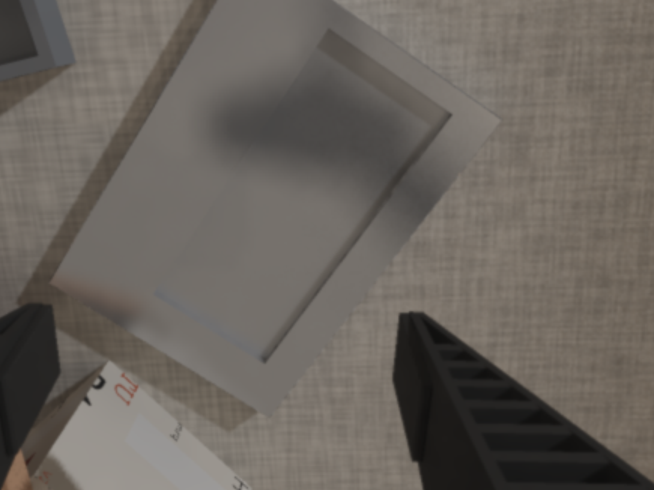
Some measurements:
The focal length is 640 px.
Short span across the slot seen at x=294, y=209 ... 5.0cm
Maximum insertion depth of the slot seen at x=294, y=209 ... 0.4cm
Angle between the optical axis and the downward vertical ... 21°
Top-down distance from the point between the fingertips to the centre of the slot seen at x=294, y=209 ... 0.8cm
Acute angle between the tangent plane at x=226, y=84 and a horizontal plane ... 0°
